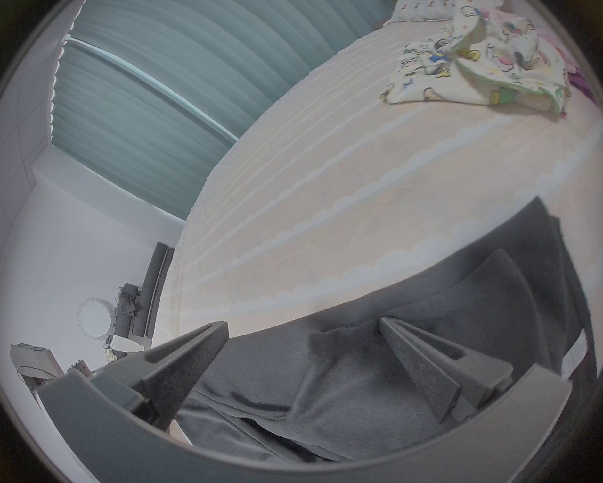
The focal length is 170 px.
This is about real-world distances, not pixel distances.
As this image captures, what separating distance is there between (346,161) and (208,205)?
2.112ft

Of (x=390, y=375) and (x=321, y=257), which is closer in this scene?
(x=390, y=375)

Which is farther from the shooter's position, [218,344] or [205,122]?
[205,122]

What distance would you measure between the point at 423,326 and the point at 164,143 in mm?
2023

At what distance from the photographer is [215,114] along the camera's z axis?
106.0 cm

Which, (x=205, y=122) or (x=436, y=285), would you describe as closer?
(x=436, y=285)

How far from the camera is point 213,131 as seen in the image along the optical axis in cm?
118.1

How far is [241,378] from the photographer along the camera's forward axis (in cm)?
13.8

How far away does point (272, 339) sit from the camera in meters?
0.15

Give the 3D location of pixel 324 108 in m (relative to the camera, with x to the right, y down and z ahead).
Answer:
(0.051, -0.290, 0.300)

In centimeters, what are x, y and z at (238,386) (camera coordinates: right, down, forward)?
(-6.7, 15.5, 13.6)

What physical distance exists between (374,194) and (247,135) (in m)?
0.95

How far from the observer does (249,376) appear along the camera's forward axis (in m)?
0.13

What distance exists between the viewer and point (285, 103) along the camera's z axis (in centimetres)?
59.8

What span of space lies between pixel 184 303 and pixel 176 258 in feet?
1.46

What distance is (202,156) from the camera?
4.520ft

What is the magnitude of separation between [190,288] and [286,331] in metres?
0.38

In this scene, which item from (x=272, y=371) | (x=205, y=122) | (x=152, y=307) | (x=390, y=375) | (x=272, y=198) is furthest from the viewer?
(x=152, y=307)

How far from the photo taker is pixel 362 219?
5.58 inches

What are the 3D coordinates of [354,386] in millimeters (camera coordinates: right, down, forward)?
(33, 88, 79)

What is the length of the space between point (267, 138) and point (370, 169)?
45.3 centimetres

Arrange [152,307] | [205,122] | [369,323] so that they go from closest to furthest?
[369,323], [205,122], [152,307]

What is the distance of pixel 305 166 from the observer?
0.24 meters
